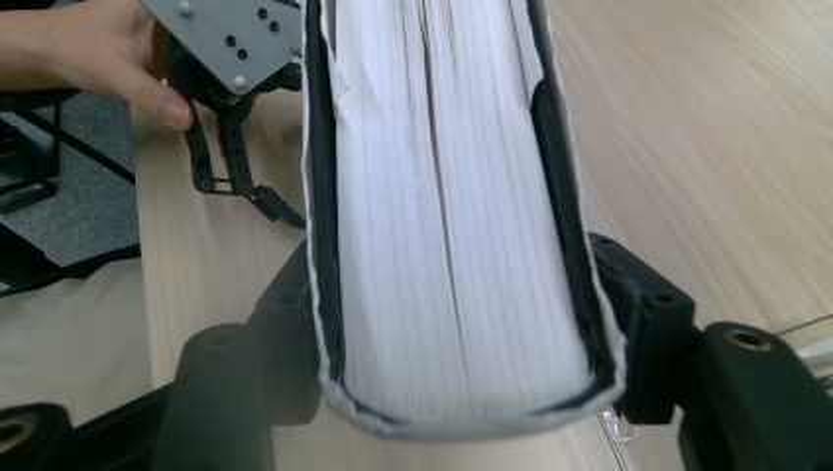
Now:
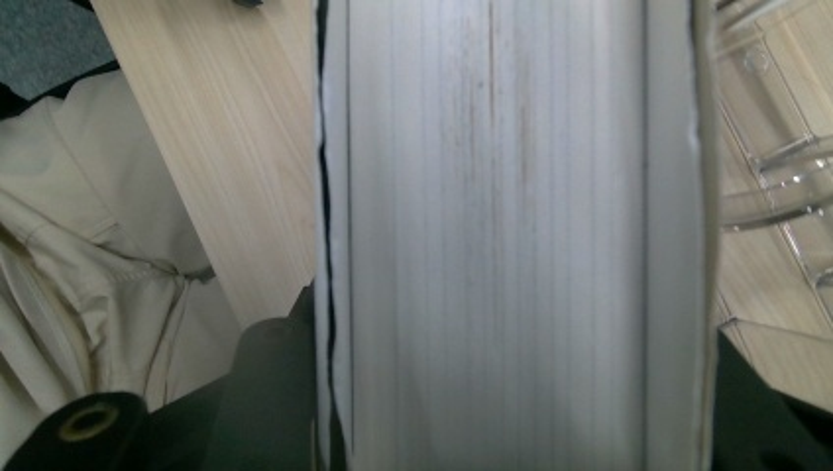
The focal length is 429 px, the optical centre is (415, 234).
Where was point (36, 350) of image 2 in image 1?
out of view
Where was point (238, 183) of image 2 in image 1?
hidden
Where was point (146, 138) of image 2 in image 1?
[144, 337]
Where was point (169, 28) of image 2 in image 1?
[199, 243]
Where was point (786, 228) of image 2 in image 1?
out of view
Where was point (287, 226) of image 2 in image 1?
out of view
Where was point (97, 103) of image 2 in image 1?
[110, 293]
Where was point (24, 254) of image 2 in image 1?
out of view
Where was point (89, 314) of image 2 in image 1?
out of view
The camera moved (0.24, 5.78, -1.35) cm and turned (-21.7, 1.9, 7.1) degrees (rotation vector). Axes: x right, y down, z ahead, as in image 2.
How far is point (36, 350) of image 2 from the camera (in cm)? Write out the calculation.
In image 1: out of view, so can't triangulate
Estimated depth ≈ 29.4 cm
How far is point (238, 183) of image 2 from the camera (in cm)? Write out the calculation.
In image 1: hidden, so can't triangulate
Estimated depth ≈ 29.0 cm
